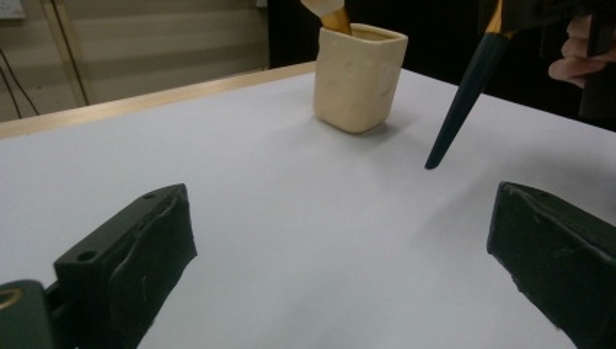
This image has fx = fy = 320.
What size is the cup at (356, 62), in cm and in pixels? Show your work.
Real size ≈ 13.4 cm
Edges: (340, 129), (366, 26)
Size in pixels = sqrt((366 - 340)^2 + (129 - 26)^2) = 106 px
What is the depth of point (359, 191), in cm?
29.3
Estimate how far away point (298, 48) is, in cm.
133.3
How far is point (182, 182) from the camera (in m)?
0.28
